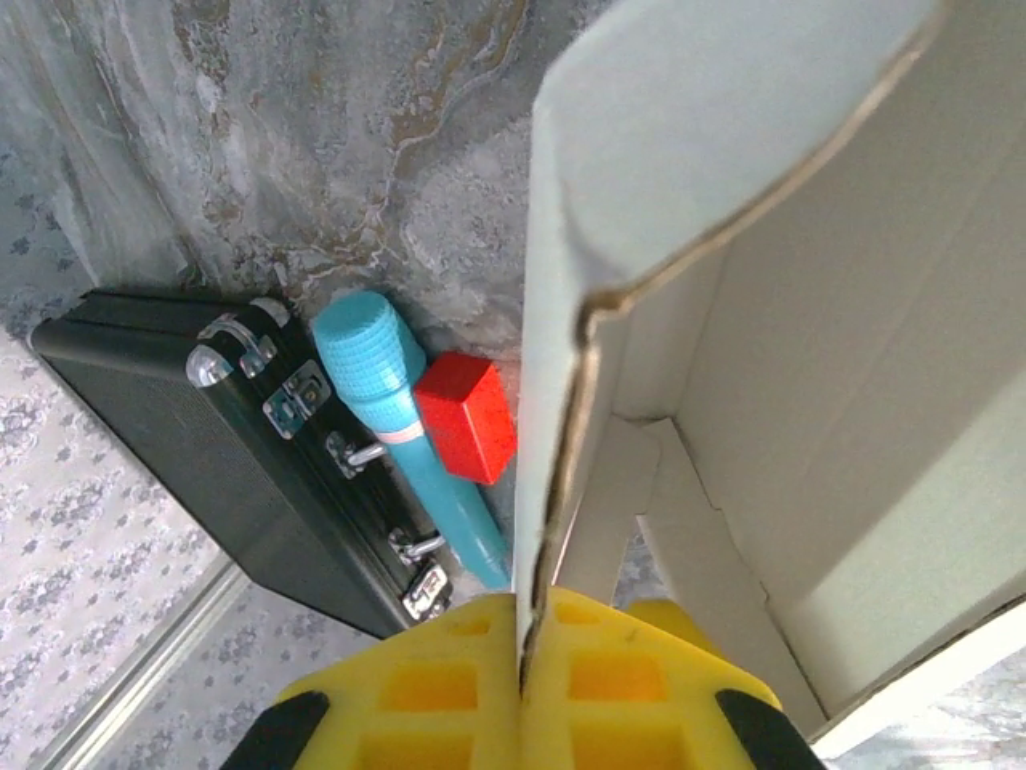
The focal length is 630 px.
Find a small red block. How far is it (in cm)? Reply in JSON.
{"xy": [460, 400], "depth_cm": 28.1}
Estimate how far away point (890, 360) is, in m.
0.146
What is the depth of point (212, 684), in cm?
72.4
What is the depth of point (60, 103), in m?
0.322
